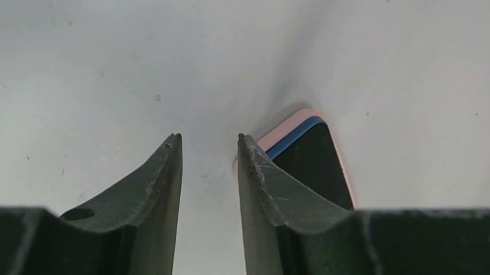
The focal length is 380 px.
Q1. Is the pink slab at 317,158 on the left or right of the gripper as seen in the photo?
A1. right

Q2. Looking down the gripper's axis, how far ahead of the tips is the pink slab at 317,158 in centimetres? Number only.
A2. 5.4

